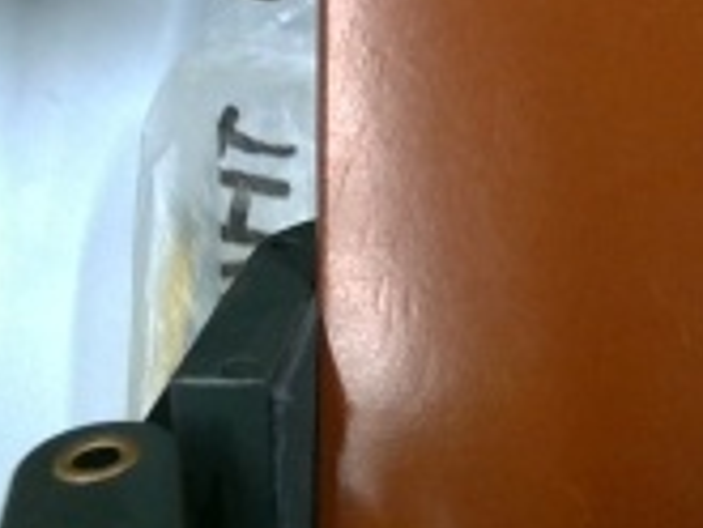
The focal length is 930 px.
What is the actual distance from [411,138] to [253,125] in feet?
0.718

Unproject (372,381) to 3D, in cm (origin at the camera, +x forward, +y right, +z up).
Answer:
(8.1, 0.2, -1.0)

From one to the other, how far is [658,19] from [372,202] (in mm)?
31

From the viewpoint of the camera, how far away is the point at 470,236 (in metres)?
0.081

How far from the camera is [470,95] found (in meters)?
0.083

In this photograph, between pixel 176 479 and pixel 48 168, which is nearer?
pixel 176 479

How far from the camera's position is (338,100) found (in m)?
0.084

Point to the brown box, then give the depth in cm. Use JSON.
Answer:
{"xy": [573, 202], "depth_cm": 8.0}

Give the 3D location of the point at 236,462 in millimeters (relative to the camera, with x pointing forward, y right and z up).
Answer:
(73, -8, -15)

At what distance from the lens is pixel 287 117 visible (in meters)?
0.299

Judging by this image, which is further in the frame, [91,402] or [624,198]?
[91,402]

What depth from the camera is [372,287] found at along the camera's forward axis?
0.268 ft

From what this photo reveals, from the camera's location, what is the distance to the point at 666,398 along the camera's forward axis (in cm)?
7.7

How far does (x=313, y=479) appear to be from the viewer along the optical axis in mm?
80

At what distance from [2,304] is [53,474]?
0.253m

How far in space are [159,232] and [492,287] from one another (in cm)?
18.8

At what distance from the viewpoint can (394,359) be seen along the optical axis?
0.264 ft

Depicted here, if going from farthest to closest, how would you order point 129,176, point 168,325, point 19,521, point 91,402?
1. point 129,176
2. point 91,402
3. point 168,325
4. point 19,521
